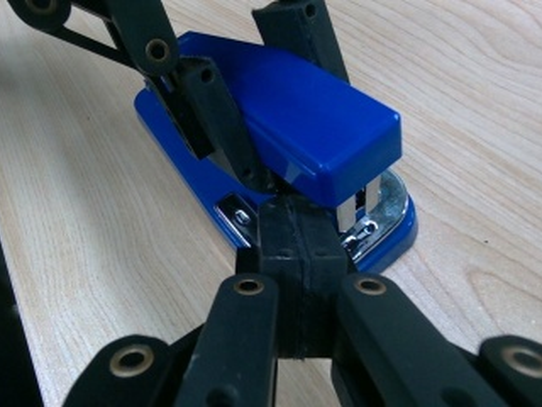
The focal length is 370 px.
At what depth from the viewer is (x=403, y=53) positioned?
0.178 metres

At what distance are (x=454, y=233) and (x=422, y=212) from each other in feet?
0.040

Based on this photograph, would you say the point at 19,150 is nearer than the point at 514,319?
No

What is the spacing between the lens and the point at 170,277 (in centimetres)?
13.2

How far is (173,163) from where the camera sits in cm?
15.1

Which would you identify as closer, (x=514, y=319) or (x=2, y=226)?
(x=514, y=319)

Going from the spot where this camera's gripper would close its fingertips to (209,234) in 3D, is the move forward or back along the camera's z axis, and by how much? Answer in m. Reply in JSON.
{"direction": "forward", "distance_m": 0.026}

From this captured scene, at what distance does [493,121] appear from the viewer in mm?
148

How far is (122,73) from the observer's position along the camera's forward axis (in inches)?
8.02

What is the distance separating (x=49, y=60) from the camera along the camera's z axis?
0.732 ft

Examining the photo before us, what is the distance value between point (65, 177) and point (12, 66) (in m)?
0.117

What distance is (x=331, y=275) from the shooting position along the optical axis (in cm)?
6.9

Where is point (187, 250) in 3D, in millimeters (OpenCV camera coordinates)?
(-31, 17, 137)

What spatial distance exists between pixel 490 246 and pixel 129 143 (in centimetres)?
15.3

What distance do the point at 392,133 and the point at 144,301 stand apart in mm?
98

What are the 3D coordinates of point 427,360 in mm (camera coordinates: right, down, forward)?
(21, 21, 50)

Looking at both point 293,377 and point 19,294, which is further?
point 19,294

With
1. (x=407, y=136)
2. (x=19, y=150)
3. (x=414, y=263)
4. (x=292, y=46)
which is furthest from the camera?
(x=19, y=150)

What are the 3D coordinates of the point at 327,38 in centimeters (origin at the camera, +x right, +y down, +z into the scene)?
(1.5, -4.4, 9.7)

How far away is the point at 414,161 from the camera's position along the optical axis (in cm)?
14.3

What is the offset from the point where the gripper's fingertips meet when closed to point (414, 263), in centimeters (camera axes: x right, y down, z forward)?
(4.2, 1.3, 0.9)

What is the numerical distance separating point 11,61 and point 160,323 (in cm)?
21.4

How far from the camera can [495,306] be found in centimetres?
11.1

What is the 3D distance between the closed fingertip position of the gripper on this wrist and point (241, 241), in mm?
15

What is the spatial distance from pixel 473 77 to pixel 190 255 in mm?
142

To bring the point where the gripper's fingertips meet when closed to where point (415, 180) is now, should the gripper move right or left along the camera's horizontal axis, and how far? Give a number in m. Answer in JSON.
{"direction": "right", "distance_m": 0.049}

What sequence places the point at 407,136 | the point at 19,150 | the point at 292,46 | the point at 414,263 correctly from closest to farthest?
1. the point at 292,46
2. the point at 414,263
3. the point at 407,136
4. the point at 19,150
